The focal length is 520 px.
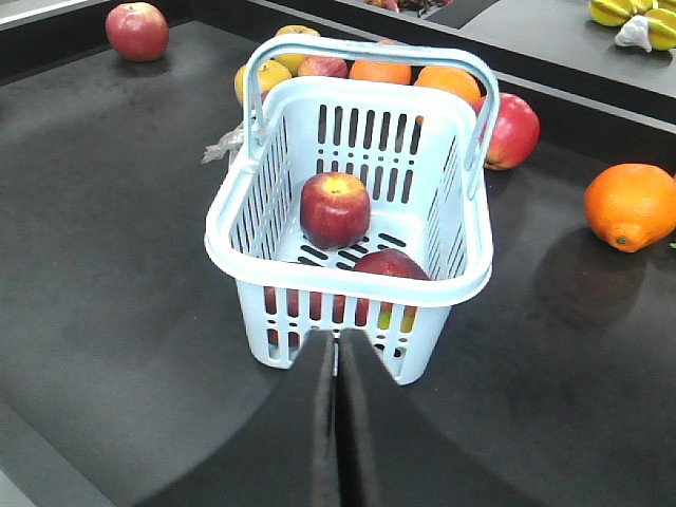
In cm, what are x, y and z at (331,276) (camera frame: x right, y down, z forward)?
(-0.4, 2.3, 32.0)

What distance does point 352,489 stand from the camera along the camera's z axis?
8.2 cm

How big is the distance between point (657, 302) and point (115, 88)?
0.75 meters

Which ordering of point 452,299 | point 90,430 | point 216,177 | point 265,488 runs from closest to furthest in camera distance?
point 265,488, point 452,299, point 90,430, point 216,177

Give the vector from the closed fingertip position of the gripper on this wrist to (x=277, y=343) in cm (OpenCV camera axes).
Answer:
(-4.7, 5.1, 28.6)

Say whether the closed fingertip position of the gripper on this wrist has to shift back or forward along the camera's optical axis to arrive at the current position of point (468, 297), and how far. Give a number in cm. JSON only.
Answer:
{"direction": "forward", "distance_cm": 20.2}

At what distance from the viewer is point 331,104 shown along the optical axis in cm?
51.3

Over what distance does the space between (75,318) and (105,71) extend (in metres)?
0.50

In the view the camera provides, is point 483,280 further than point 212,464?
Yes

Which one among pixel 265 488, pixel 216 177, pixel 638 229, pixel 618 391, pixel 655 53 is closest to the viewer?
pixel 265 488

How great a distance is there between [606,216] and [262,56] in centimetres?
38.0

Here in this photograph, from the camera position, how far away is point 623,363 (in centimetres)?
47.0

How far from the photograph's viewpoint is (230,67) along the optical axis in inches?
34.31

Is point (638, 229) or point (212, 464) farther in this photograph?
point (638, 229)

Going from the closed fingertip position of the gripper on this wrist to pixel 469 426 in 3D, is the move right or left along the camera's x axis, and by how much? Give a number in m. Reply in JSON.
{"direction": "right", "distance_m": 0.103}

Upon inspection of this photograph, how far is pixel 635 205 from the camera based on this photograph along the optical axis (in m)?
0.52

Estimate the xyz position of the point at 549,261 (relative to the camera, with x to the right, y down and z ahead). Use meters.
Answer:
(0.229, 0.024, 0.568)

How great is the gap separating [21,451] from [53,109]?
51.3 cm

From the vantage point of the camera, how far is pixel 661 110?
71.5 cm

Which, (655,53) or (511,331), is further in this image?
(655,53)

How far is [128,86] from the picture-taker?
0.79 m

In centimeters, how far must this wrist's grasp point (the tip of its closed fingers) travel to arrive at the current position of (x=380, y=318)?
24.6

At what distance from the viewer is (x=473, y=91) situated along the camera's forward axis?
69.2 cm

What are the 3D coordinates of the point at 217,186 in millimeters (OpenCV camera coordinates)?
(-144, -63, 624)

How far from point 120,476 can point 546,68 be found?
2.409 feet

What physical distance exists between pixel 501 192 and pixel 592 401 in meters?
0.29

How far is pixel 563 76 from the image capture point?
2.499ft
